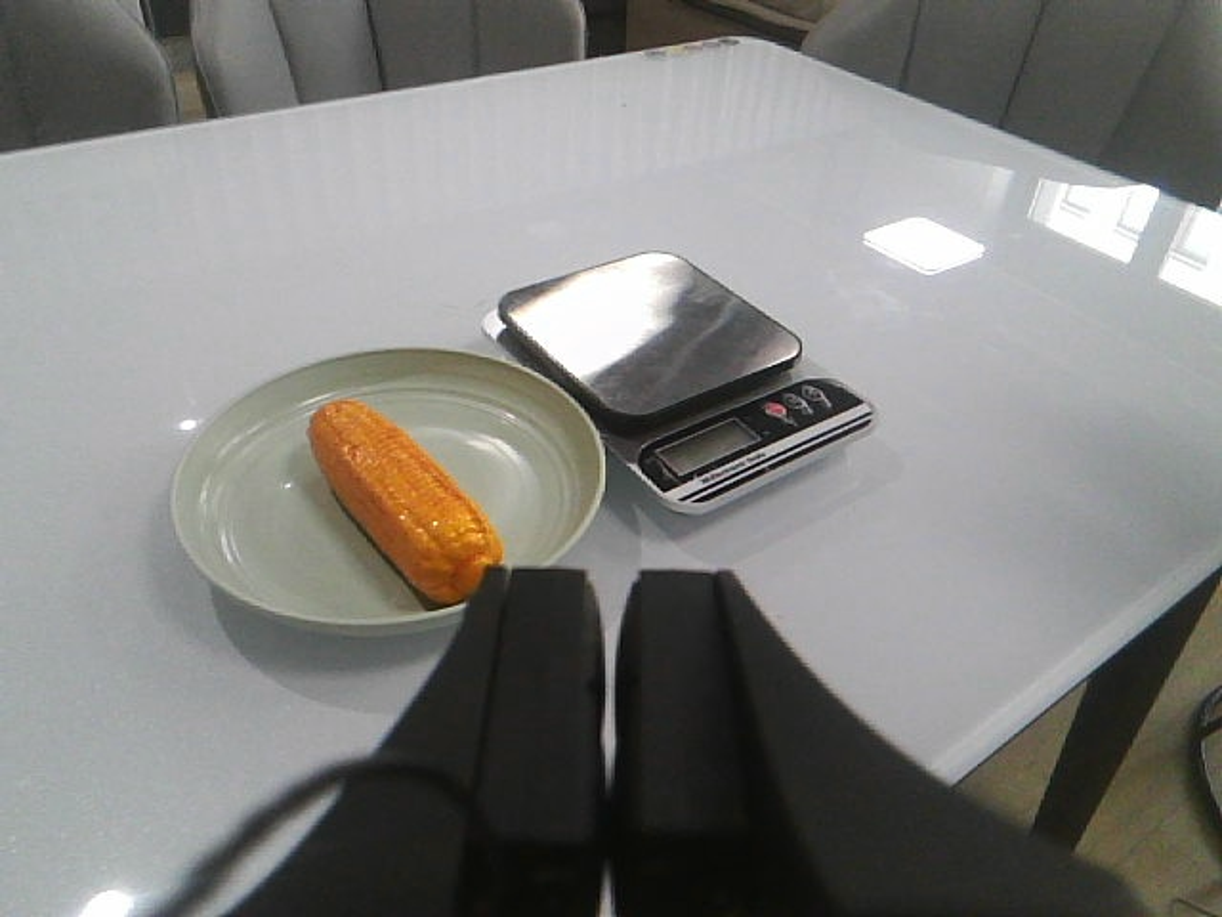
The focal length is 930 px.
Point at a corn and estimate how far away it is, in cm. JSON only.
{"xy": [430, 530], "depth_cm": 38.7}
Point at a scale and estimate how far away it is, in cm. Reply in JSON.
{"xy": [701, 392], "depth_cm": 48.9}
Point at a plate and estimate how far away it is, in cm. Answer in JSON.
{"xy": [260, 524], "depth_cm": 43.3}
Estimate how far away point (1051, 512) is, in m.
0.487
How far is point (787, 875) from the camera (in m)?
0.067
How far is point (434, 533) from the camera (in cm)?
38.6
